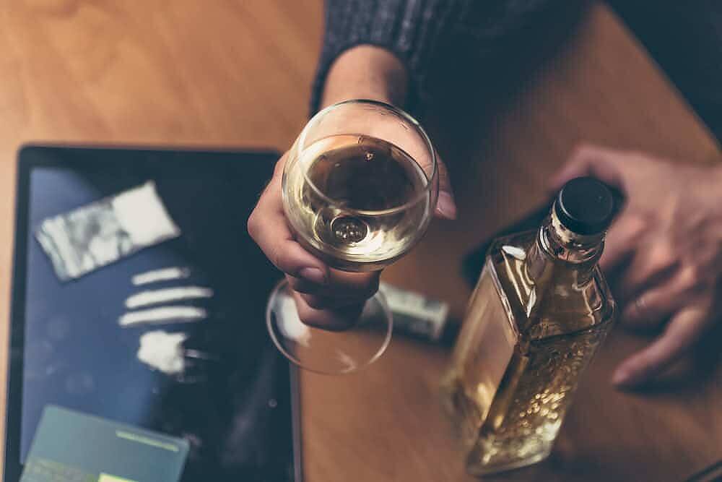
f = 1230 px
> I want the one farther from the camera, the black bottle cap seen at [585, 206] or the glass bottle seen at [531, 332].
The glass bottle
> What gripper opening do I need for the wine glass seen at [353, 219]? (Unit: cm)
8 cm
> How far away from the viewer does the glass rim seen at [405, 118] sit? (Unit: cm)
65 cm
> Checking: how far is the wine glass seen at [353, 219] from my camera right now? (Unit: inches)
25 in
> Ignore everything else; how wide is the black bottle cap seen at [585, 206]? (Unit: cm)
3 cm
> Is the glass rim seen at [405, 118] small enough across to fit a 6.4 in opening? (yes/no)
Yes
